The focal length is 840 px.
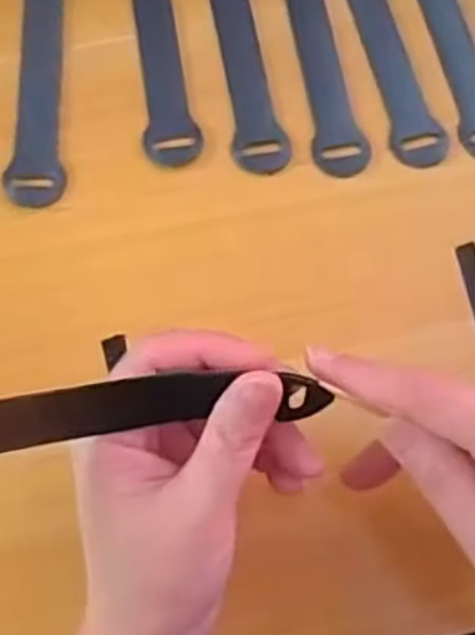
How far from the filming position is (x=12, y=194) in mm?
391

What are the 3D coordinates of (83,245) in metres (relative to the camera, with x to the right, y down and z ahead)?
(-0.070, -0.033, 0.390)

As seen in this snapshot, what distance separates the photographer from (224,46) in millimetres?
421

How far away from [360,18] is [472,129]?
83 mm

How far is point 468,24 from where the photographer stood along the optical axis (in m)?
0.426

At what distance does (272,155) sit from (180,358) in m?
0.147

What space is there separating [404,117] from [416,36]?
5.0cm

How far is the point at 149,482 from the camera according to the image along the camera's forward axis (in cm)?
28.3

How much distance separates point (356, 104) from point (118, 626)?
0.850ft

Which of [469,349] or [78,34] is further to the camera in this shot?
[78,34]

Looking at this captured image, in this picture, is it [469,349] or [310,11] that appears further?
[310,11]

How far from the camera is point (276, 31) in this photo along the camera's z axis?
1.390 feet

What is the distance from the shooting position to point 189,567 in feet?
0.923

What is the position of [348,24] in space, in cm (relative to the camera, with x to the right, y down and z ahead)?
(5.7, -14.9, 42.5)

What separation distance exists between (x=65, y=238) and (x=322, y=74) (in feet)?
0.485

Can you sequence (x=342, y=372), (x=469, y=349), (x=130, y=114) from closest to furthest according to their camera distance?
(x=342, y=372) < (x=469, y=349) < (x=130, y=114)

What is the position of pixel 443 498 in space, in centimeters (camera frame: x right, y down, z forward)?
(6.7, 5.8, 27.0)

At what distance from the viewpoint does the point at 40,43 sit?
0.422 meters

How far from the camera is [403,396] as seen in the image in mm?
275

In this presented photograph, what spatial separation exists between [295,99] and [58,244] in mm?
133

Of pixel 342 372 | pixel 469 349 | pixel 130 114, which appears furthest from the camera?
pixel 130 114

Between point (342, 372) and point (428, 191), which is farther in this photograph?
point (428, 191)

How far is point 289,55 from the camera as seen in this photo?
0.418 m
